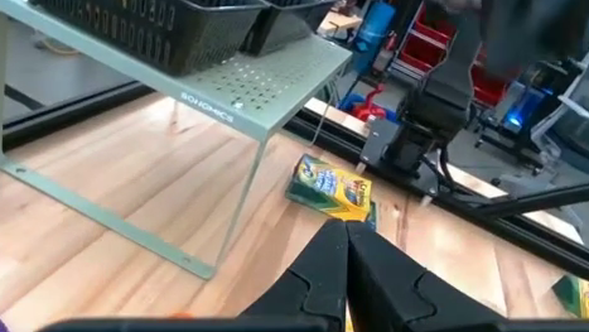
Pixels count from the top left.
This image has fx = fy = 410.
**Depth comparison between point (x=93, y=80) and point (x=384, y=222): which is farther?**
Point (x=93, y=80) is further away.

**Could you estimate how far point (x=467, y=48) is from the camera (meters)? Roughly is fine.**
Around 0.5 metres.

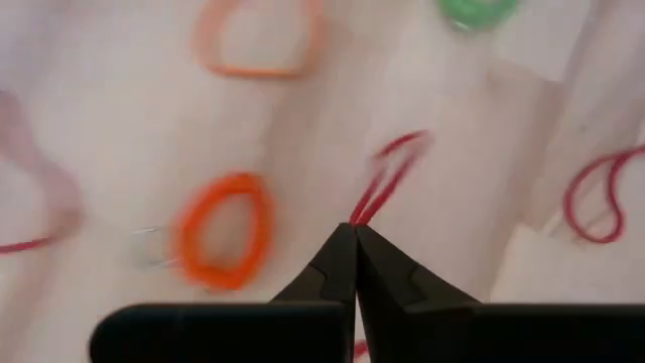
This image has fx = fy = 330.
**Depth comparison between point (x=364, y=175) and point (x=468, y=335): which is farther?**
Point (x=364, y=175) is further away.

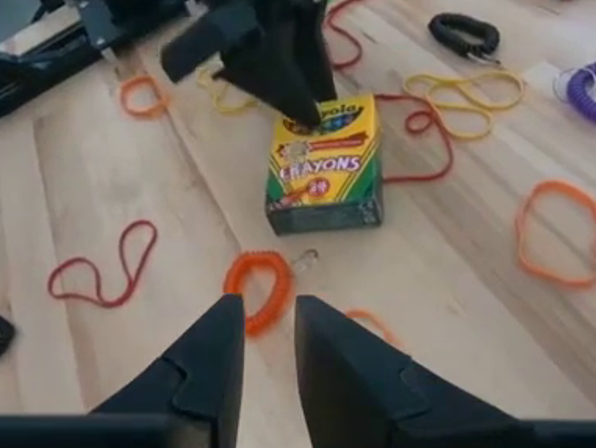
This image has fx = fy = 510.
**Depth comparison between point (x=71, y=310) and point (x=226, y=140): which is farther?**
Point (x=226, y=140) is further away.

